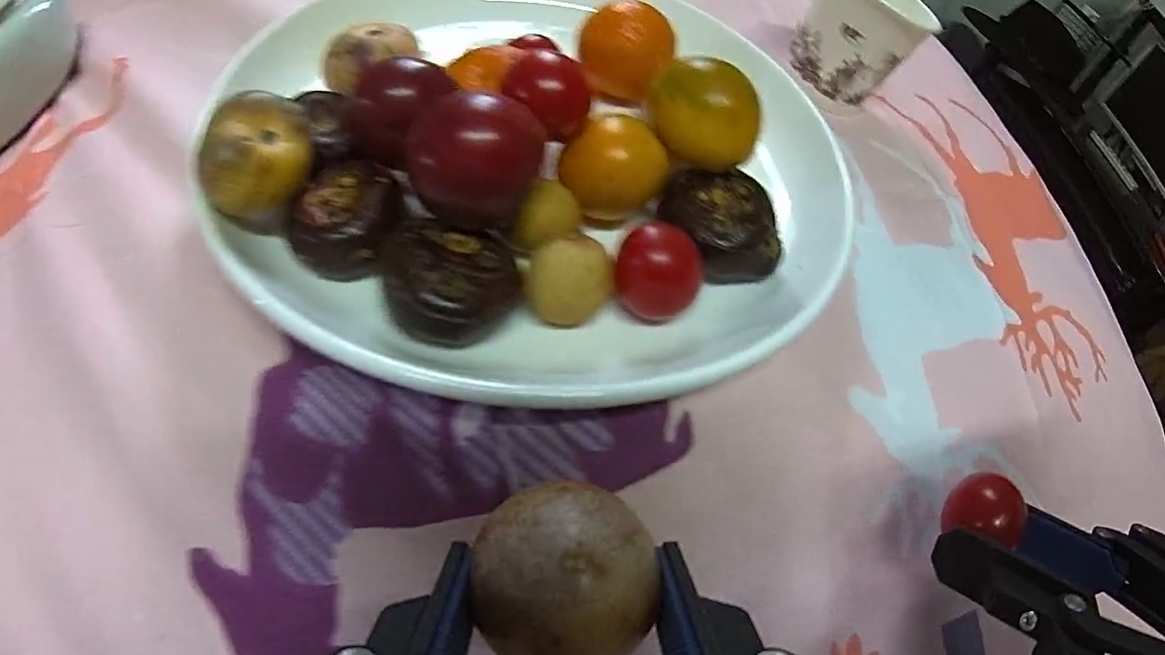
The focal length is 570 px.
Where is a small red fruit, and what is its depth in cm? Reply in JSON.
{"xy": [984, 505], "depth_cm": 13.4}
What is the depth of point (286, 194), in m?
0.152
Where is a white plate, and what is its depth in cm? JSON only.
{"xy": [803, 267], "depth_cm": 19.0}
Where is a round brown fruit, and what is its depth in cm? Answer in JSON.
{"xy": [565, 578], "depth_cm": 10.1}
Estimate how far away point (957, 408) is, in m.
0.205
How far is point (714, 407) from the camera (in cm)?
18.6
